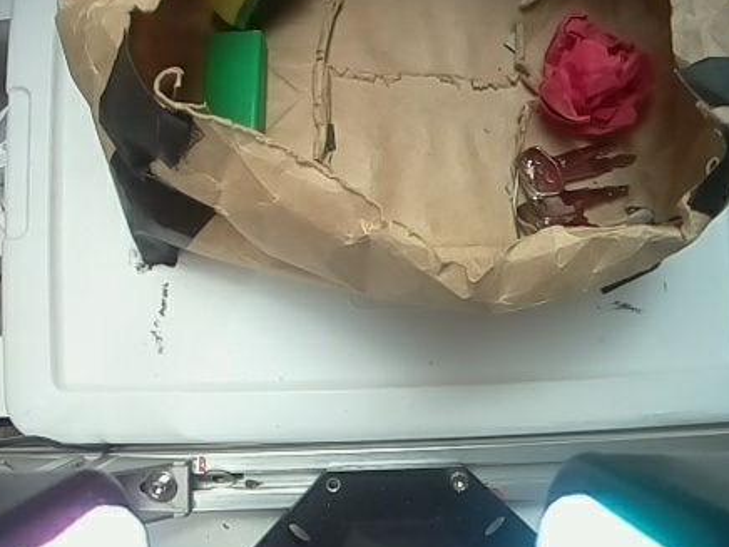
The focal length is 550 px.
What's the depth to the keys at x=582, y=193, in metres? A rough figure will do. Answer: around 0.28 metres
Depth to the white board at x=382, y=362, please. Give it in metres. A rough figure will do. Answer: around 0.27 metres
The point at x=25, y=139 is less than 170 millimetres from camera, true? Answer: nope
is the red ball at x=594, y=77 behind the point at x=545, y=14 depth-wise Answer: nope
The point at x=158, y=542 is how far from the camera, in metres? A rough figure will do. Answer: around 0.27 metres
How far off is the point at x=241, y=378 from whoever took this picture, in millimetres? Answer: around 270 millimetres
